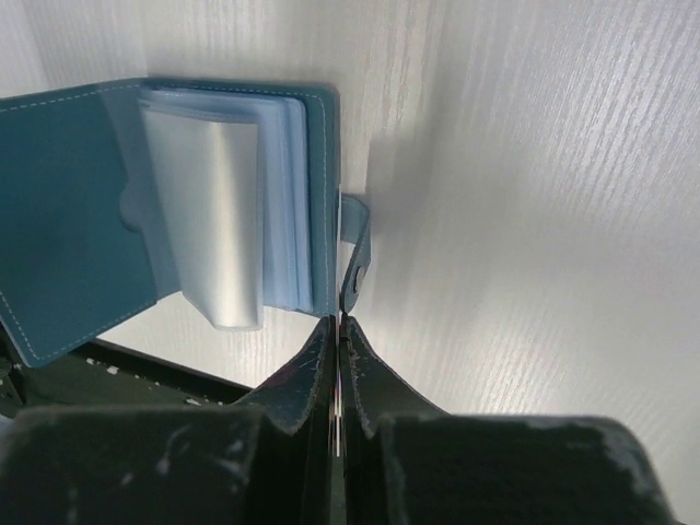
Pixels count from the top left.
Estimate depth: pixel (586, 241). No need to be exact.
15 cm
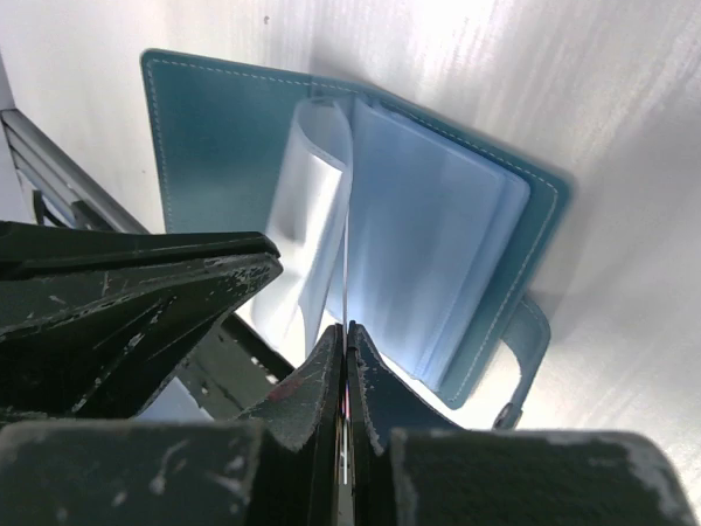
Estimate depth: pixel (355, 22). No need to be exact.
16 cm
